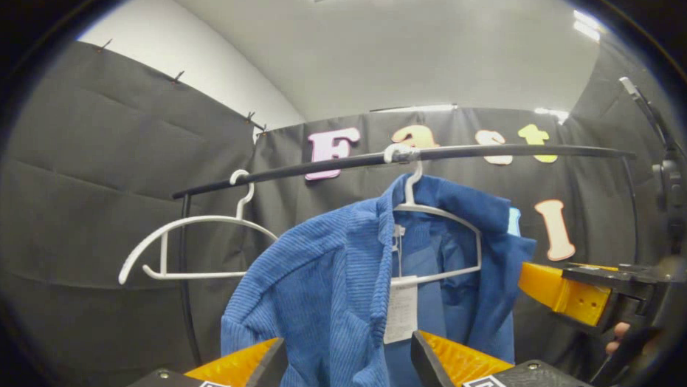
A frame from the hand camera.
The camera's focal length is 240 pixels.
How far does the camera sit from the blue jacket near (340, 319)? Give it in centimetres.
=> ~17.3 centimetres.
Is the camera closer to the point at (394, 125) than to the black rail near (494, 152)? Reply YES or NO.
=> NO.
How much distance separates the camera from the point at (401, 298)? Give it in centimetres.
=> ~24.3 centimetres.
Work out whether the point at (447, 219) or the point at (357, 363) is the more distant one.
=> The point at (447, 219).
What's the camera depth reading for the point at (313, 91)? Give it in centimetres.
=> ~262.7 centimetres.
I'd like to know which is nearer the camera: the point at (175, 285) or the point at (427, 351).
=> The point at (427, 351).
